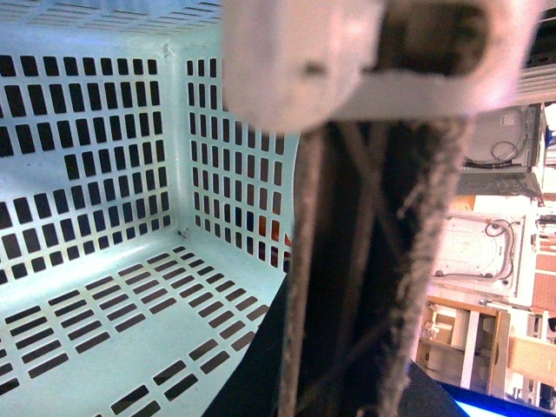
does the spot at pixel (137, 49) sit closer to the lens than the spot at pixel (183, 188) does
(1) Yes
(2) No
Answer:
1
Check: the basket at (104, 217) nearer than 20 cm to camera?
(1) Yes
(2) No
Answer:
2
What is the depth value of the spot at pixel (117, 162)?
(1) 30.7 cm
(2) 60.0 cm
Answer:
1
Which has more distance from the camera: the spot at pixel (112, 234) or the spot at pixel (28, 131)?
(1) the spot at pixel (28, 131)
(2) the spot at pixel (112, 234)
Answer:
2
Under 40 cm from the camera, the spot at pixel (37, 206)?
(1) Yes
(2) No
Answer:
1
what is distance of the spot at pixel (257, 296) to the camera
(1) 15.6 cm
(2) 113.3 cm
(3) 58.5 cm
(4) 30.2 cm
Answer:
4
